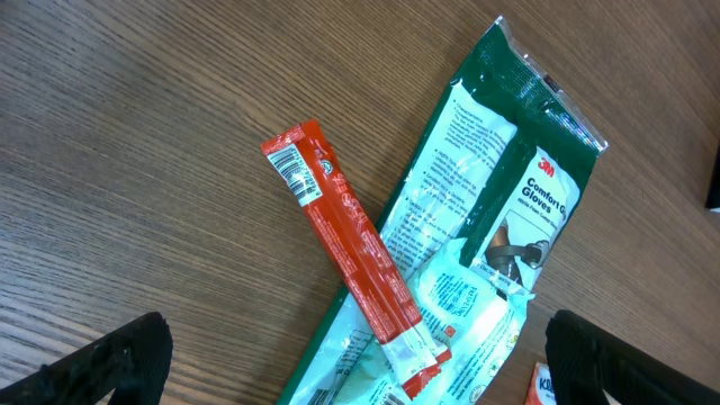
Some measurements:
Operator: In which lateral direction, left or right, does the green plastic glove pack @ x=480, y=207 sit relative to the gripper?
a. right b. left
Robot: a.
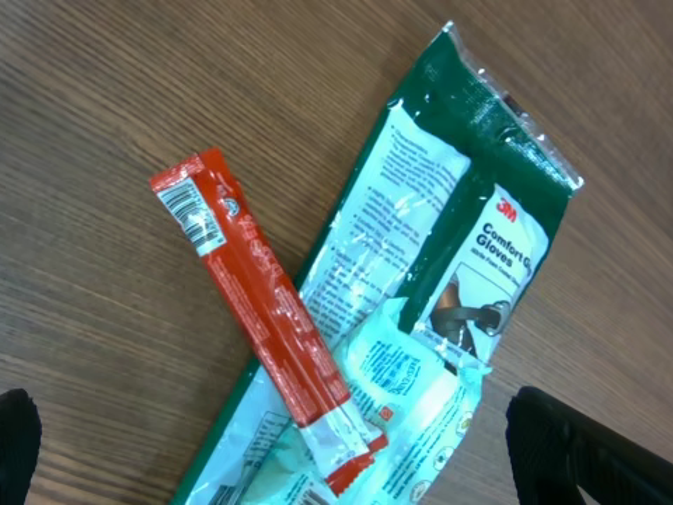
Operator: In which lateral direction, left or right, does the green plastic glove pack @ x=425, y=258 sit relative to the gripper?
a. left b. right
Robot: b.
